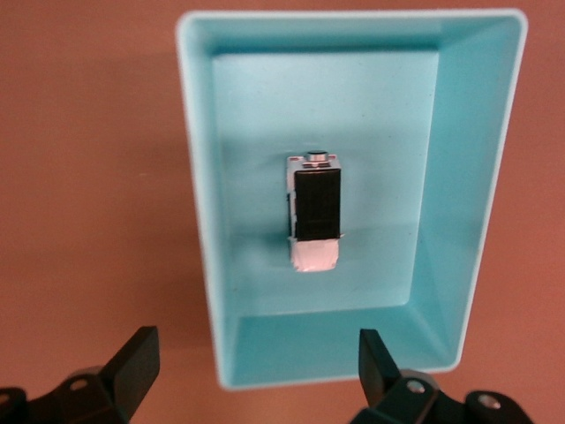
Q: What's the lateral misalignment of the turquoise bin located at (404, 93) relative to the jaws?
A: 0.133 m to the right
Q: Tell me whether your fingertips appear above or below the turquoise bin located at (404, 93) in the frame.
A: below
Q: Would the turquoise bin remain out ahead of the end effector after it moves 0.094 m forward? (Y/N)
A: Y
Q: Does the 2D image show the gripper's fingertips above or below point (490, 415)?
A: above
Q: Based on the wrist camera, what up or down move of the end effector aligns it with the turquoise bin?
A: 0.159 m up
